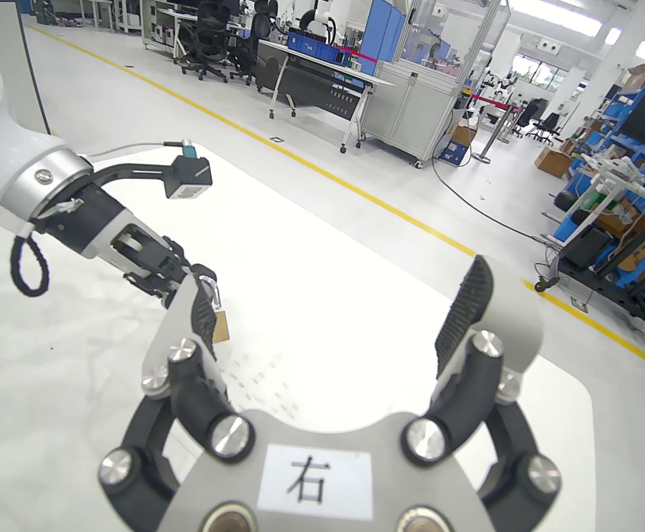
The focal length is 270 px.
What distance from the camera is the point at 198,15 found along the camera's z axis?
11.384ft

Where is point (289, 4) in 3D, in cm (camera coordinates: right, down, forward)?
(-52.0, -414.1, 382.0)

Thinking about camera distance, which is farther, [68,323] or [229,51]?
[229,51]

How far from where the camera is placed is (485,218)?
8.972ft

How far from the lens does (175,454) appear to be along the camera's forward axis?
0.246 metres

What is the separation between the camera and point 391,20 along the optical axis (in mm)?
5052

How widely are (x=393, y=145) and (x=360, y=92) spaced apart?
2.742 feet

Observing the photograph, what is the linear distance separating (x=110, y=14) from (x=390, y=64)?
525.5 cm

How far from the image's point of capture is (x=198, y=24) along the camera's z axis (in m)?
3.569

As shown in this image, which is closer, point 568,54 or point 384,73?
point 384,73

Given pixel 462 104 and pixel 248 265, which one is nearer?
pixel 248 265

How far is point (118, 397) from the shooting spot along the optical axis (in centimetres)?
26.6

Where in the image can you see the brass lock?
(221, 326)

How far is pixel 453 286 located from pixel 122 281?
189.3 cm

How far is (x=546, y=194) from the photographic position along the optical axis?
157.29 inches

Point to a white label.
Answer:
[316,479]

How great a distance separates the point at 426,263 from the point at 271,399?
72.60 inches

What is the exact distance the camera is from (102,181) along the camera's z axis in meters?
0.224

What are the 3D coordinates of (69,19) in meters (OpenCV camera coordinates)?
(-4.835, -4.685, 4.127)
